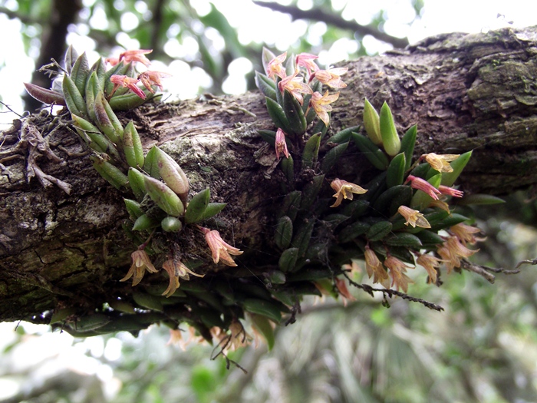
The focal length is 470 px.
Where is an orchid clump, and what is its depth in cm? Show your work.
Pixel: (357, 210)
Edges: (263, 51), (440, 282)
Size in pixels = √((440 - 263)² + (282 - 51)²) = 291 px
Real size ≈ 8.0 cm
Distance from the camera = focal length · real size / size in pixels = 470 · 8.0 / 291 = 12.9 cm
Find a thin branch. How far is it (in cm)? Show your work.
Pixel: (393, 293)
Edges: (343, 274), (443, 308)
Size in pixels = √((443 - 343)² + (308 - 274)²) = 106 px
Real size ≈ 2.9 cm
Distance from the camera = focal length · real size / size in pixels = 470 · 2.9 / 106 = 12.9 cm
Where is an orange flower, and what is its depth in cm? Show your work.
Pixel: (220, 247)
Edges: (200, 226), (236, 265)
Size in pixels = √((236 - 200)² + (265 - 226)²) = 53 px
Real size ≈ 1.2 cm
Distance from the camera = focal length · real size / size in pixels = 470 · 1.2 / 53 = 10.6 cm
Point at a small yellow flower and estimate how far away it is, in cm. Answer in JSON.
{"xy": [176, 275], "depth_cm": 11.0}
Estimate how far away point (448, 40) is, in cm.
14.8
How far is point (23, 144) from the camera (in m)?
0.12
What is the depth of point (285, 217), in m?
0.12
